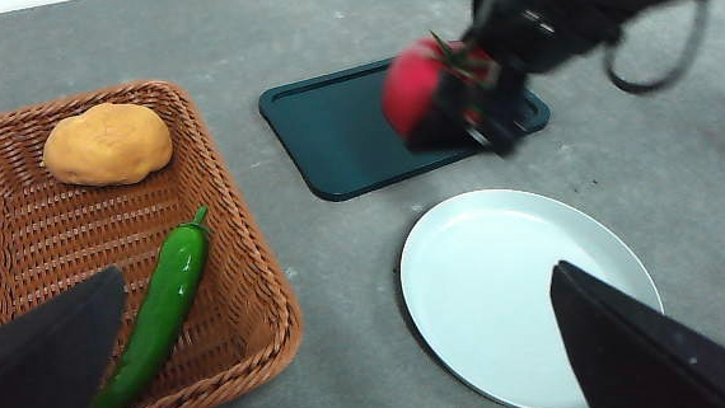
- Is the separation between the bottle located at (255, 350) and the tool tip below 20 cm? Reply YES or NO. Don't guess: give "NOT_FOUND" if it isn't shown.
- NOT_FOUND
